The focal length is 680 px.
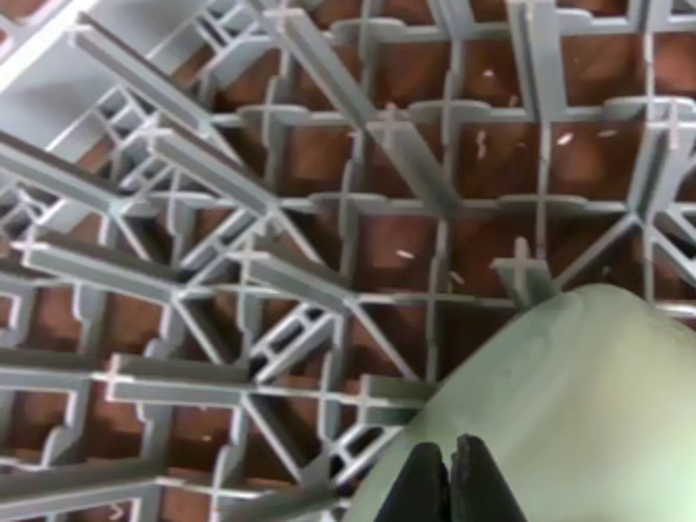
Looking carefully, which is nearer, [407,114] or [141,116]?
[407,114]

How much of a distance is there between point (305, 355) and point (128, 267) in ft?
0.237

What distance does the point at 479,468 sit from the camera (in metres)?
0.081

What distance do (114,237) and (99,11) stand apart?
3.68 inches

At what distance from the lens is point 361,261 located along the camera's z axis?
274 millimetres

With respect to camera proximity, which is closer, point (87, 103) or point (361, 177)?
point (361, 177)

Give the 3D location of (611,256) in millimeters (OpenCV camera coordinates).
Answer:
(95, -1, 237)

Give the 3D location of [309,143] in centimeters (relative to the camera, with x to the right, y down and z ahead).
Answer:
(-1.5, -5.0, 29.1)

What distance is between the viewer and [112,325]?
306 mm

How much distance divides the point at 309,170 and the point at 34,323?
140 millimetres

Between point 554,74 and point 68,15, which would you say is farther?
point 68,15

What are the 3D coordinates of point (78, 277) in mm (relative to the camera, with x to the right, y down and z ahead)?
(-89, 5, 241)

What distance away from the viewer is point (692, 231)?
0.221 metres

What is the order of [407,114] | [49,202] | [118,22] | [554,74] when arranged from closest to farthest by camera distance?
[554,74]
[407,114]
[118,22]
[49,202]

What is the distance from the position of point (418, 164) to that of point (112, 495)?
0.160 m

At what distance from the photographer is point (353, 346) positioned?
26.3 centimetres

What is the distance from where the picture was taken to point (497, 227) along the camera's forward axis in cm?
25.5

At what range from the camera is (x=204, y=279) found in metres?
0.284

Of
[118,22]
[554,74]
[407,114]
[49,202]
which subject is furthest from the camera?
[49,202]

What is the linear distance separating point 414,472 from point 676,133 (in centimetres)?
12.3

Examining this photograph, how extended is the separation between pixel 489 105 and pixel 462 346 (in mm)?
93

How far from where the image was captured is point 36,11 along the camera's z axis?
0.927 feet

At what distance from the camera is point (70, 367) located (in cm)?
28.6
